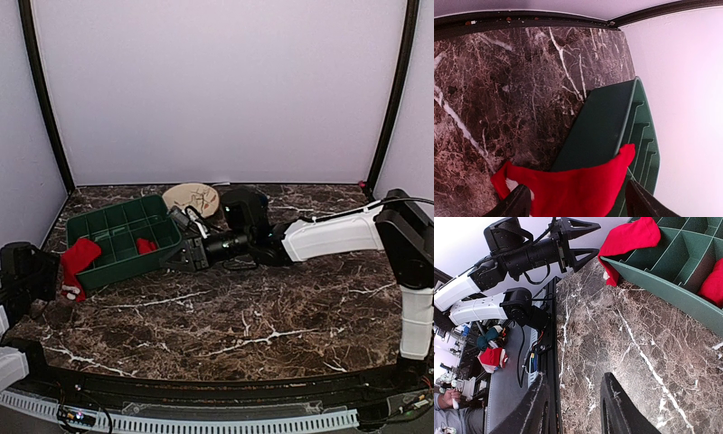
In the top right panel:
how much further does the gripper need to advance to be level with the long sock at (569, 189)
~17 mm
